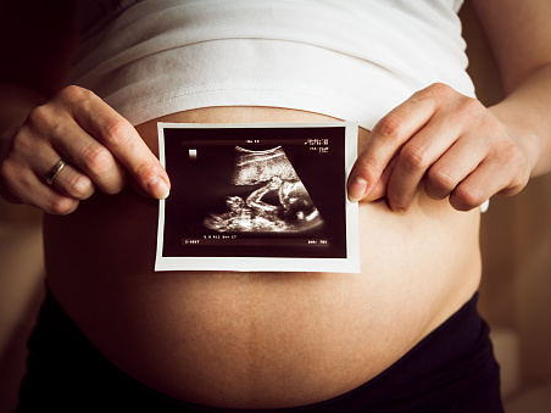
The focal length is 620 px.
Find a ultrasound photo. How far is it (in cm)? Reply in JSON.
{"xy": [259, 197], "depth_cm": 32.9}
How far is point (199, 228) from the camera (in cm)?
32.6
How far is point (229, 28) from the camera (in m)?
0.338
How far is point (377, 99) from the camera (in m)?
0.338
